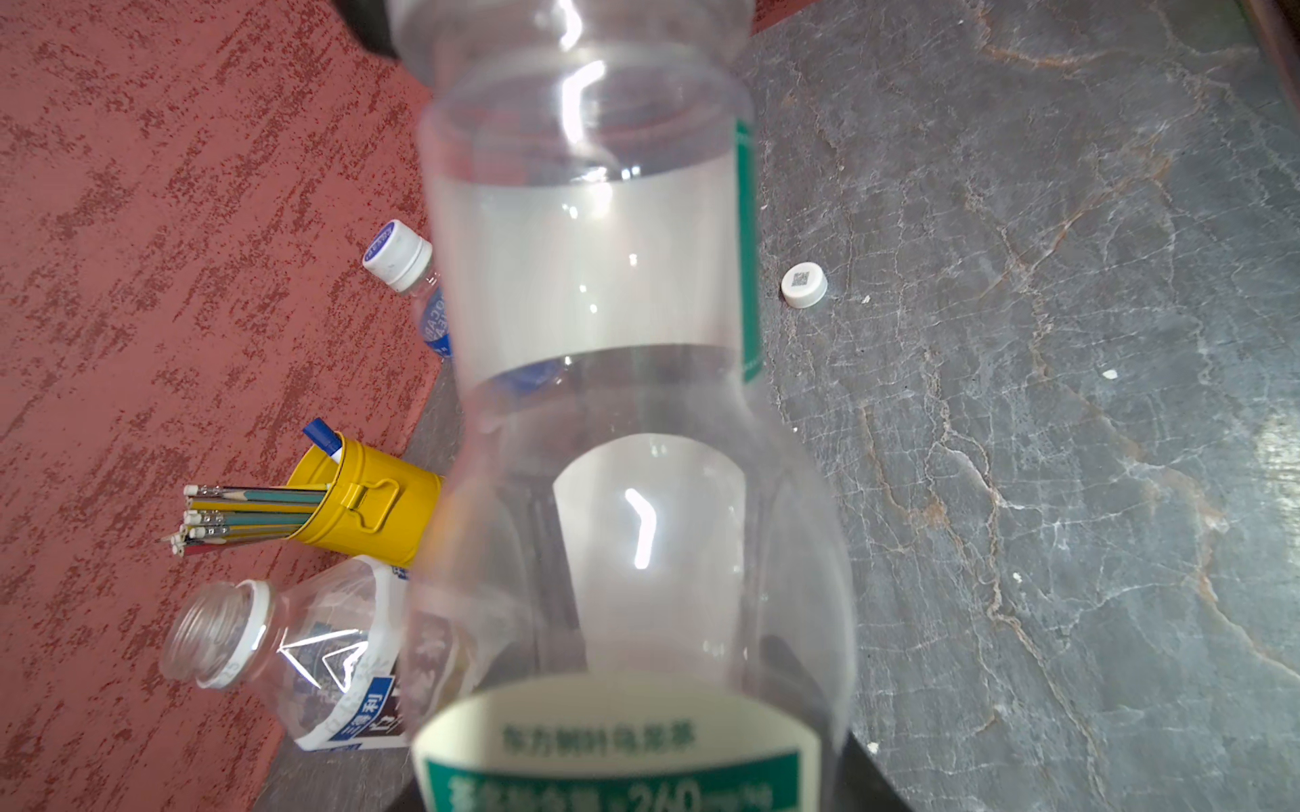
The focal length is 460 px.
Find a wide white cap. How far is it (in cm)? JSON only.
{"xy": [399, 255], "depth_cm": 24.3}
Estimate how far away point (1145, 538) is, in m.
0.188
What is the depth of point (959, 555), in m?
0.219
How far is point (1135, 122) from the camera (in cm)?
26.0
